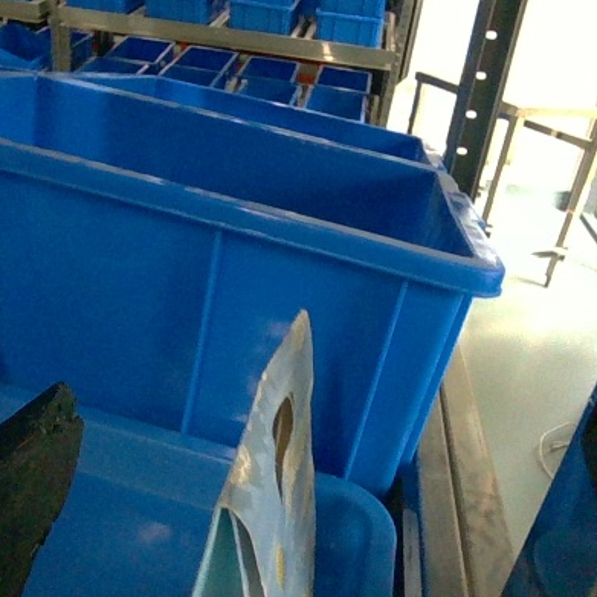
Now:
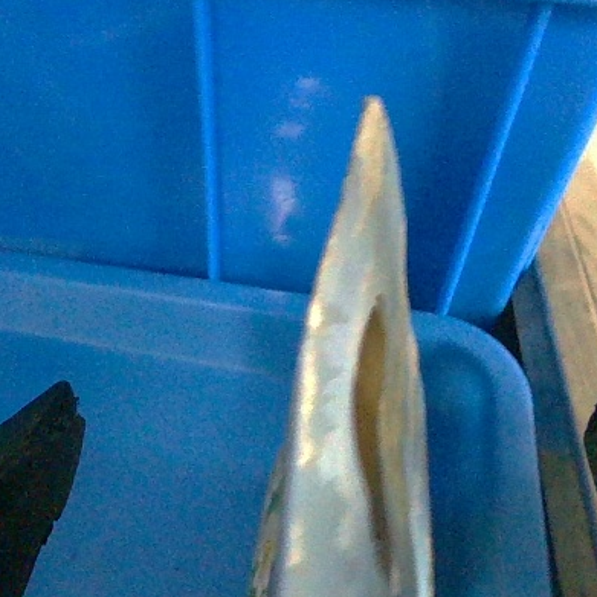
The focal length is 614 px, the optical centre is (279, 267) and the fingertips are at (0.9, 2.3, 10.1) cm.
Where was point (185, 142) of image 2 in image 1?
[186, 336]
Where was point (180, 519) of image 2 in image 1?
out of view
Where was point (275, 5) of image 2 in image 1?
[260, 258]
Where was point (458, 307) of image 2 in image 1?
[356, 475]
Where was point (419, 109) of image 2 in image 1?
[335, 332]
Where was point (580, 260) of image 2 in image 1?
[450, 464]
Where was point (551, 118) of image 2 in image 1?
[413, 348]
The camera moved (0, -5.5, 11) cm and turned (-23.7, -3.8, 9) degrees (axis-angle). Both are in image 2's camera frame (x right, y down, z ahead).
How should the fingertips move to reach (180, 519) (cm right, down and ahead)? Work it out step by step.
Match in image 1: out of view, so can't triangulate
Estimated depth ≈ 22.2 cm
Right of the camera = (x − centre x) × depth ÷ focal length = (180 − 279) × 22.2 ÷ 614 = -3.6 cm
Down from the camera = (y − centre y) × depth ÷ focal length = (519 − 267) × 22.2 ÷ 614 = 9.1 cm
From the fingertips = (right, down, depth) − fingertips = (-3.6, 9.1, 22.2) − (0.9, 2.3, 10.1) = (-4.5, 6.8, 12.1) cm
Would the fingertips close on that exact spot? no
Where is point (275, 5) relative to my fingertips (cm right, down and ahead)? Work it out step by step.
Match in image 1: (260, 258)
Lens distortion: small, but the parallax is too slight for a reliable depth
Estimated depth ≈ 18.4 cm
Right of the camera = (x − centre x) × depth ÷ focal length = (275 − 279) × 18.4 ÷ 614 = -0.1 cm
Down from the camera = (y − centre y) × depth ÷ focal length = (5 − 267) × 18.4 ÷ 614 = -7.9 cm
From the fingertips = (right, down, depth) − fingertips = (-0.1, -7.9, 18.4) − (0.9, 2.3, 10.1) = (-1.0, -10.2, 8.3) cm
Would the fingertips close on that exact spot? no
